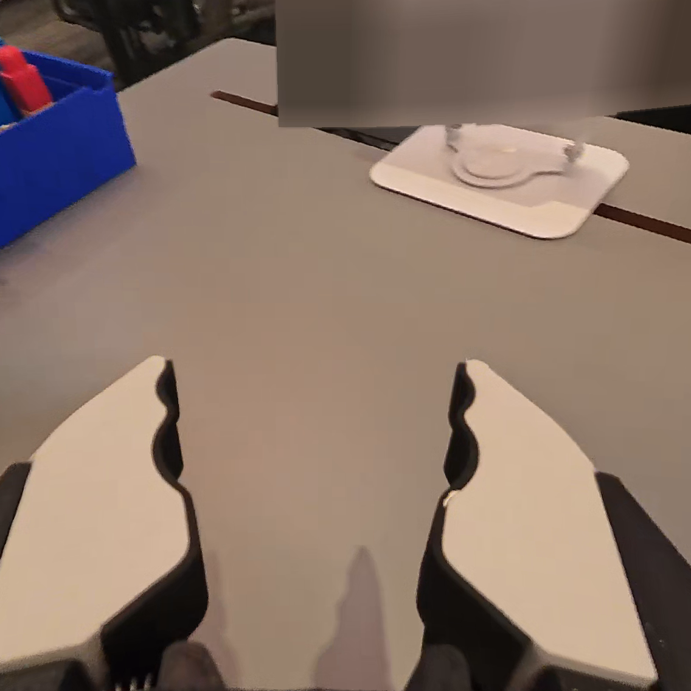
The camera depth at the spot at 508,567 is 6.9 cm.
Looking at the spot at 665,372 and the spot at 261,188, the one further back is the spot at 261,188.
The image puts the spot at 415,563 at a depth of 28.3 cm.
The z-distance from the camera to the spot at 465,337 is 40.1 cm.
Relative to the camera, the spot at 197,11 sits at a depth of 301.0 cm.
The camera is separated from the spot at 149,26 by 244.1 cm.
